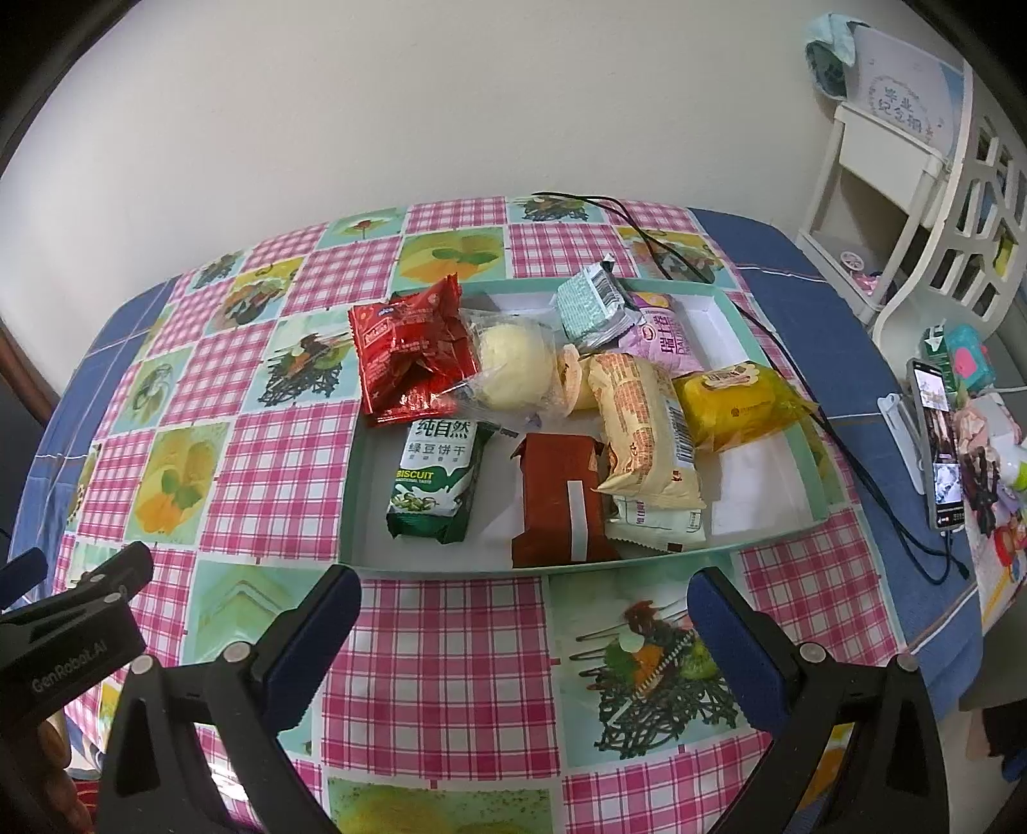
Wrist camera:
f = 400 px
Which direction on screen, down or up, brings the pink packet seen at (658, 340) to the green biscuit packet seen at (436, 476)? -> down
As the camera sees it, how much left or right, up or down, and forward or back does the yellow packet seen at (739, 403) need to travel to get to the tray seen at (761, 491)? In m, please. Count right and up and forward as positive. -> (+0.028, -0.055, +0.016)
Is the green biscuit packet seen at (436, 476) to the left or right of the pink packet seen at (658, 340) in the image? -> left
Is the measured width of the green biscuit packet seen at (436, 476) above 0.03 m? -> yes
